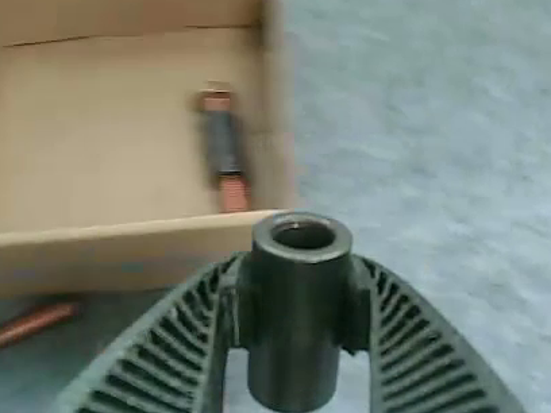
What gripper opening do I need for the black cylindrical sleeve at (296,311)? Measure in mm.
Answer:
17 millimetres
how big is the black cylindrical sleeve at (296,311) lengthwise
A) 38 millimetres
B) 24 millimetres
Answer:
A) 38 millimetres
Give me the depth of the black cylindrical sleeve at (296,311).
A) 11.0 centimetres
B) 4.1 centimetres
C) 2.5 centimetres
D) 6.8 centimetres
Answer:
A) 11.0 centimetres
